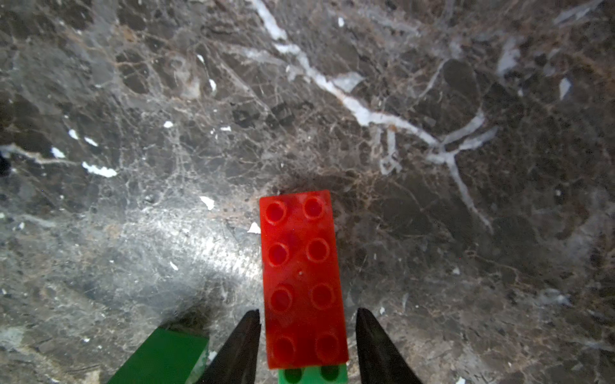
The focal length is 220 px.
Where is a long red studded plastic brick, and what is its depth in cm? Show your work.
Position in the image: (304, 306)
Edge pixels: (263, 284), (339, 276)
Apparent size = √((339 − 263)² + (284 − 276)²) = 76 px
Real size ≈ 3.0 cm
Depth = focal length × real size ÷ apparent size = 220 × 3.0 ÷ 76 = 8.7 cm
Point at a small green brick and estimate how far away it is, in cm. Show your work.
Position in the image: (310, 372)
Edge pixels: (278, 374), (347, 374)
Apparent size = 347 − 278 = 69 px
Real size ≈ 2.8 cm
Depth = focal length × real size ÷ apparent size = 220 × 2.8 ÷ 69 = 8.9 cm
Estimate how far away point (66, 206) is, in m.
0.116
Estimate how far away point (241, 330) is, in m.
0.079
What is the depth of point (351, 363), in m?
0.127
